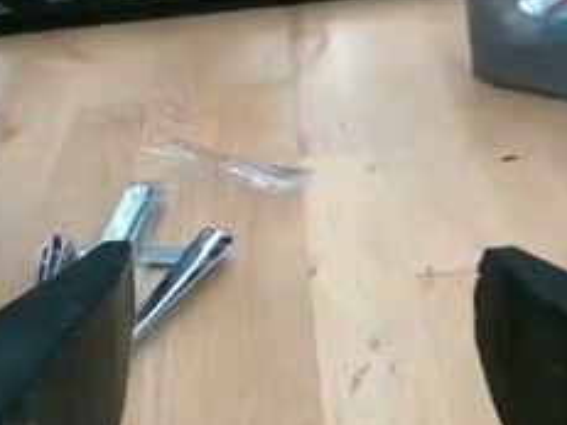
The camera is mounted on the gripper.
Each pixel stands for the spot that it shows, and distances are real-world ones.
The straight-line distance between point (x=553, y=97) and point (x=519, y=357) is sixteen inches.
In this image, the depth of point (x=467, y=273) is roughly fourteen inches.
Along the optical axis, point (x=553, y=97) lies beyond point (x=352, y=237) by three inches.
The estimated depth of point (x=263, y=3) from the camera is twenty-four inches.
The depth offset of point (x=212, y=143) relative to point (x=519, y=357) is fourteen inches.
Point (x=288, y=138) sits eighteen inches from the camera.
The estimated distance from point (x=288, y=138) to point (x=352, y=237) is four inches.
